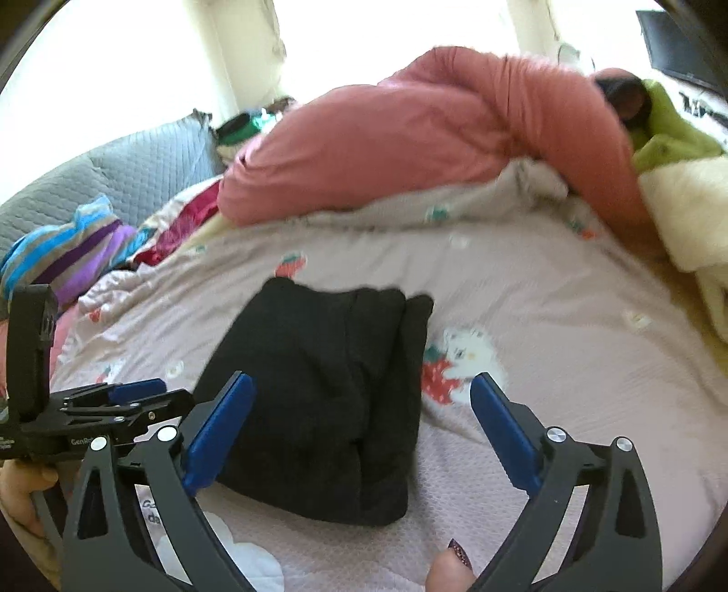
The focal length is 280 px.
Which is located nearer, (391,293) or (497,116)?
(391,293)

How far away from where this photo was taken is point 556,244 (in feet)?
1.076

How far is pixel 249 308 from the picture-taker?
0.973 ft

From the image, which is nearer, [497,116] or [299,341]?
[299,341]

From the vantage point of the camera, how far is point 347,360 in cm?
21.0

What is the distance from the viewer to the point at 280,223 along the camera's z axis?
595 millimetres

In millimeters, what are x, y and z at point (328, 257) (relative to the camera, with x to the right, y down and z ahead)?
(-55, -68, 451)

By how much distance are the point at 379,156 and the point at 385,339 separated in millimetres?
347

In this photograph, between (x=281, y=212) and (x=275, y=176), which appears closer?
(x=275, y=176)

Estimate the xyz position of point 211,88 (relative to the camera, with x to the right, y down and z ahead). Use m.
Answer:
(-1.405, -1.979, 1.763)

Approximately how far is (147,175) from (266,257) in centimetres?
118.6

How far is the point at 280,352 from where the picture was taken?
9.02 inches

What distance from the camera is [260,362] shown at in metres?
0.223

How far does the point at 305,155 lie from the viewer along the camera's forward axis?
47.1 cm

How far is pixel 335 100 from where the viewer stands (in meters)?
0.425

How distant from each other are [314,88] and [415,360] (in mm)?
2810

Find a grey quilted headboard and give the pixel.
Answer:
[114,169]

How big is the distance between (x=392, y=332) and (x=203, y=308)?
1.175ft
